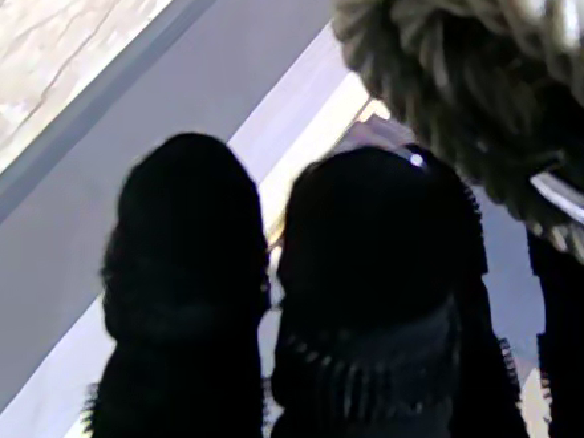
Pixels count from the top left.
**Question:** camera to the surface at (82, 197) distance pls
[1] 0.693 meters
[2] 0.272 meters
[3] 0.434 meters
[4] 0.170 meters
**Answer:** 3

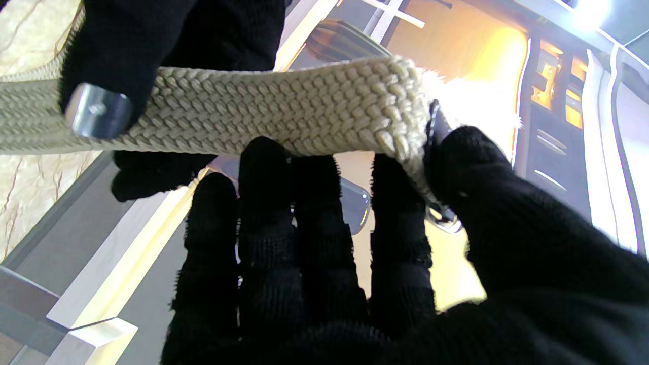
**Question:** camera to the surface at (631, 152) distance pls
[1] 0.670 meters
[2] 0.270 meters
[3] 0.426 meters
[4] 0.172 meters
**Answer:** 1

